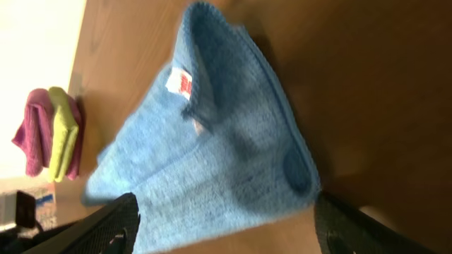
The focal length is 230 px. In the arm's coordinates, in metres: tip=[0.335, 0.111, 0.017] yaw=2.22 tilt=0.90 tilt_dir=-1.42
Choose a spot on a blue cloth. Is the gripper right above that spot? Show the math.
Blue cloth: pixel (217, 180)
Going straight down, the gripper lands at: (260, 196)
Error right in the picture: about -0.030 m
Error up in the picture: about 0.002 m
Picture right, in the arm's axes = (cos(yaw), sin(yaw)) = (cos(2.22), sin(2.22)) = (-0.605, 0.797)
Picture up, in the arm's axes = (-sin(yaw), cos(yaw)) = (-0.797, -0.605)
Move = error right * picture right + error up * picture up = -0.030 * (-0.605, 0.797) + 0.002 * (-0.797, -0.605) = (0.017, -0.025) m
Goal = tip + move = (0.335, 0.111) + (0.017, -0.025) = (0.352, 0.086) m
Length of the move = sqrt(0.017^2 + (-0.025)^2) = 0.030 m
Lined up (within 0.02 m)? 0.030 >= 0.02, so no
